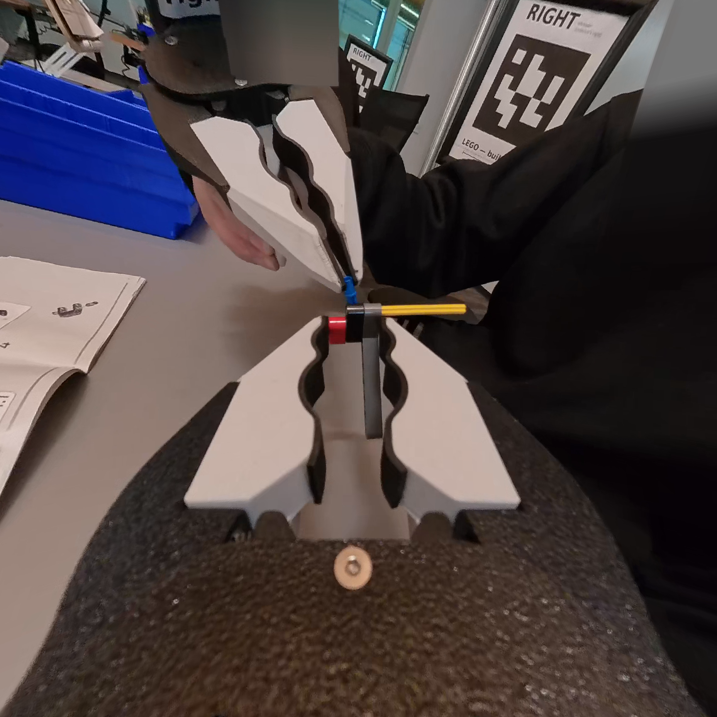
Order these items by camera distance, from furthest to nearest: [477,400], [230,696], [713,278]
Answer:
[713,278]
[477,400]
[230,696]

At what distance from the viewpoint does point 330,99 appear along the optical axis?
0.526ft

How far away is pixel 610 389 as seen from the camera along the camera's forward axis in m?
0.258

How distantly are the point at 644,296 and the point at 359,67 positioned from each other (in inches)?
73.92

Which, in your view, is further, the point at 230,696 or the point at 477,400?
the point at 477,400

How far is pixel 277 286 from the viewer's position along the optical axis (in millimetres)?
394

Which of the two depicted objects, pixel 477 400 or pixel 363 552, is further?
pixel 477 400

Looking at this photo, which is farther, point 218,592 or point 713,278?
point 713,278

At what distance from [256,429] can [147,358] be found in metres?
0.217

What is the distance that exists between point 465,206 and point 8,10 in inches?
216.26

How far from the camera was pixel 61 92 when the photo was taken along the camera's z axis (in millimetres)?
420

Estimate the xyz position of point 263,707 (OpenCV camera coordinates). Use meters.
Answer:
(-0.012, 0.042, 0.038)

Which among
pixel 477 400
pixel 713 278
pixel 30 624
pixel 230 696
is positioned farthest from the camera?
pixel 713 278

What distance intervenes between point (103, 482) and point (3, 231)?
309 millimetres

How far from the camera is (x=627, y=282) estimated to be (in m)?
0.260

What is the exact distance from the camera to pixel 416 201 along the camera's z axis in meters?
0.356

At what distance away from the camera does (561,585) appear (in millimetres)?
53

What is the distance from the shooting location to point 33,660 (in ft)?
0.394

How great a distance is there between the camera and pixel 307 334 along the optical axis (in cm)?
11.8

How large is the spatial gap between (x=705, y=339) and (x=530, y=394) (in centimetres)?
12.2

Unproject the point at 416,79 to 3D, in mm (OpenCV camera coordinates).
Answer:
(621, -3026, 3318)

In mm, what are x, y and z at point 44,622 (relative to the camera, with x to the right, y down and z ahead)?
(-128, 107, 127)

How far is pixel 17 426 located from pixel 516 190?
1.479 ft
